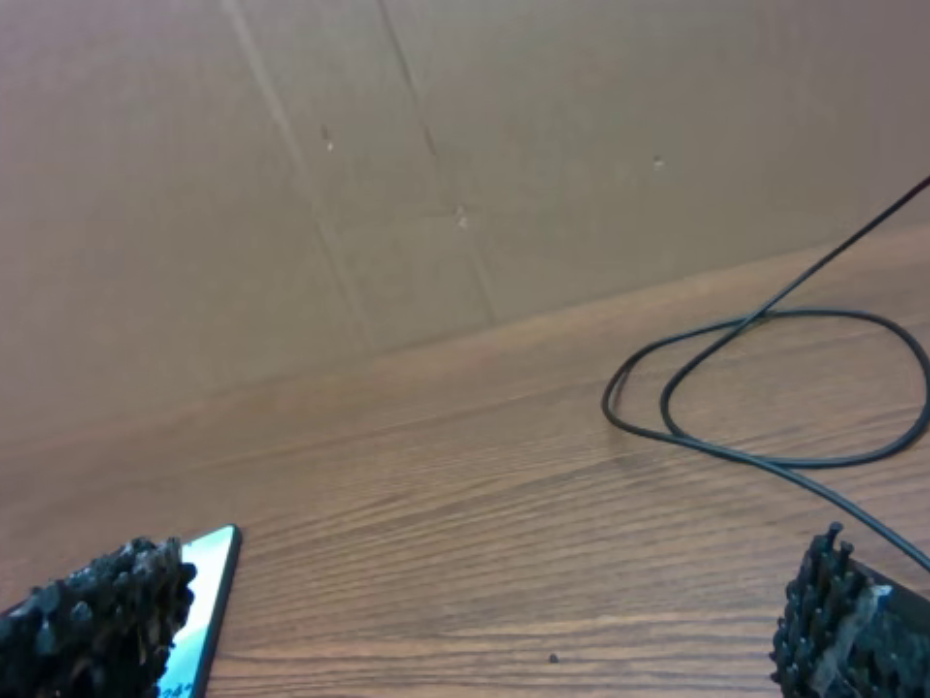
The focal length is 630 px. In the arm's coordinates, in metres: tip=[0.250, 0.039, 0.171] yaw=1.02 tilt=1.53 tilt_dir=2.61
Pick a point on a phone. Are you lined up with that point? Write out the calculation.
Phone: at (212, 551)
Where the gripper would land if lowered straight down: below the image
Error right in the image ≈ -0.278 m
Error up in the image ≈ 0.263 m
Image right, in the arm's axes = (cos(yaw), sin(yaw)) = (cos(1.02), sin(1.02)) = (0.523, 0.852)
Image up, in the arm's axes = (-sin(yaw), cos(yaw)) = (-0.852, 0.523)
Move = error right × image right + error up × image up = -0.278 × (0.523, 0.852) + 0.263 × (-0.852, 0.523) = (-0.369, -0.099) m
New position = tip + move = (0.250, 0.039) + (-0.369, -0.099) = (-0.119, -0.060) m
Distance to move = √((-0.369)² + (-0.099)²) = 0.382 m
Lined up (within 0.02 m)? 0.382 ≥ 0.02, so no
